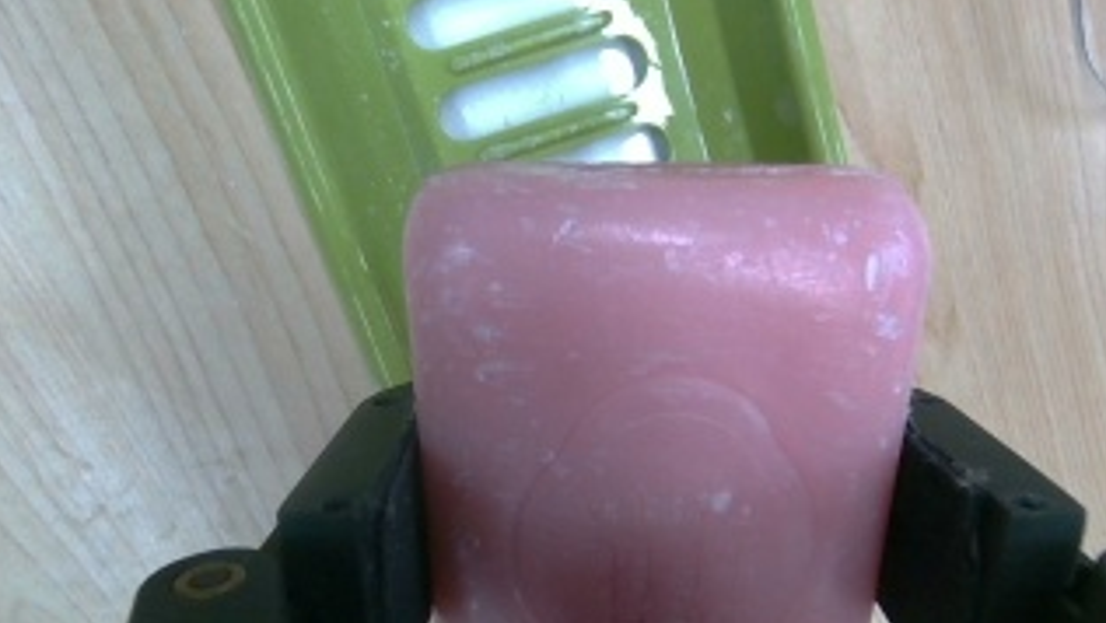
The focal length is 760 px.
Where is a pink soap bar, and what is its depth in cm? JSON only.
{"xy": [663, 313], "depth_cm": 6.6}
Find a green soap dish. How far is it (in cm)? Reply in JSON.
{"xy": [418, 85], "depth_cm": 13.8}
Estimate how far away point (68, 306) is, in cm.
15.7
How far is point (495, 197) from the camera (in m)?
0.07
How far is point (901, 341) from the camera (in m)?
0.07
